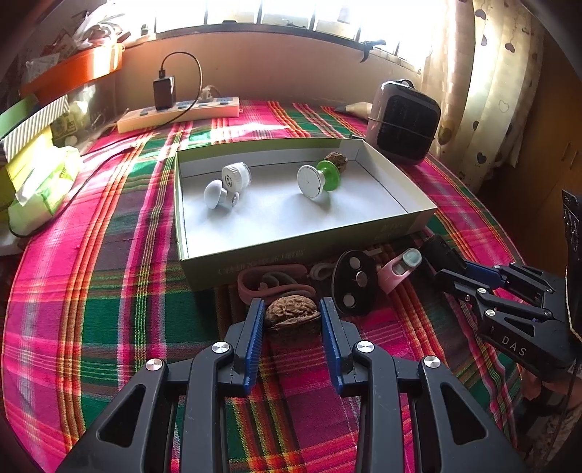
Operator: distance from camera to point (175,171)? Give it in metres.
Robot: The camera sees point (175,171) at a depth of 0.167 m.
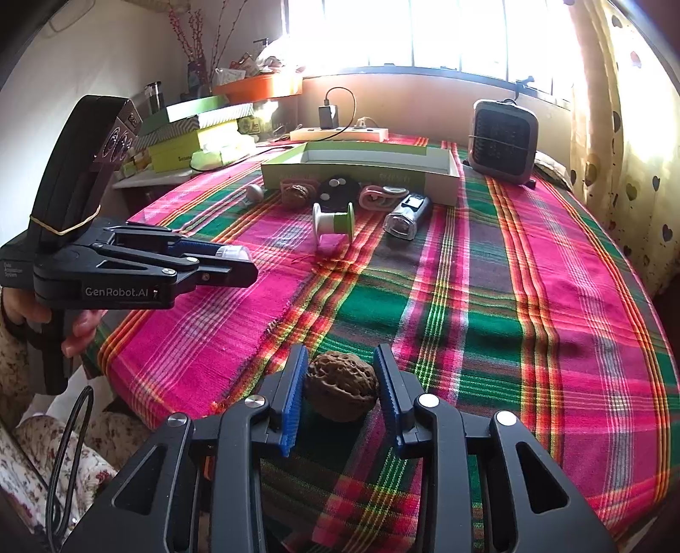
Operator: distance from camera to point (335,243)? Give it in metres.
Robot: The camera sees point (335,243) at a depth of 0.213 m.
